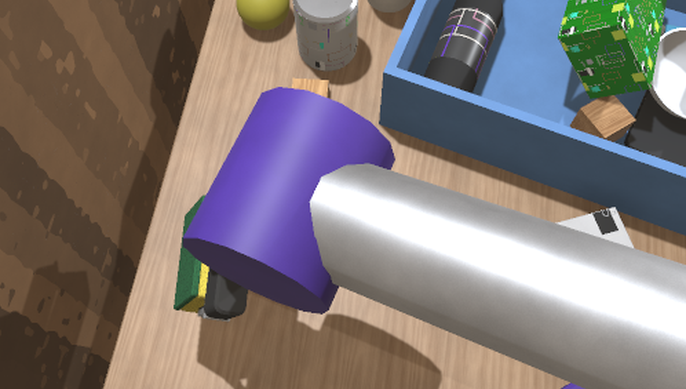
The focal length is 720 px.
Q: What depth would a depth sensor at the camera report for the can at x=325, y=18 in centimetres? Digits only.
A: 78.8
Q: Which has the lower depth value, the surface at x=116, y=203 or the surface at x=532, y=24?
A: surface at x=116, y=203
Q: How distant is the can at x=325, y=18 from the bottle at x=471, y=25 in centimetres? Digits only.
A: 17.6
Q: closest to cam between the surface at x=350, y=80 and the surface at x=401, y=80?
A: surface at x=401, y=80
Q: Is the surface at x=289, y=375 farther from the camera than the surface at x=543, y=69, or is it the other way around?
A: surface at x=543, y=69
